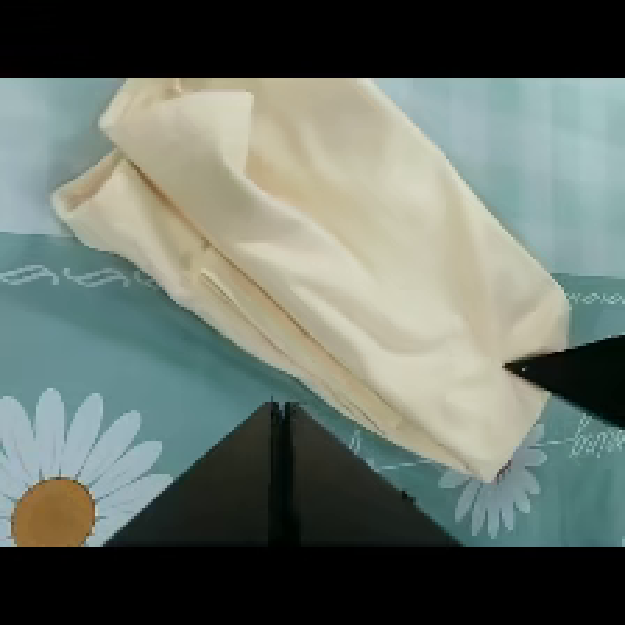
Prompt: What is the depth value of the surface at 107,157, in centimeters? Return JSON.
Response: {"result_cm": 32.3}

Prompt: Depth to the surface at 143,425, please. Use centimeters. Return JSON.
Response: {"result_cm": 33.0}

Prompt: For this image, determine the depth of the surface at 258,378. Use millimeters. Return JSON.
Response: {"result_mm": 369}

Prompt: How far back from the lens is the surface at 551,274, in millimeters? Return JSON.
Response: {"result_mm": 518}

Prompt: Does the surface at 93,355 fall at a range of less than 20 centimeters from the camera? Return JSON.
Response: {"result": false}

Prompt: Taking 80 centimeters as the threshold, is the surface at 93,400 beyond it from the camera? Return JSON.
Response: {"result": false}

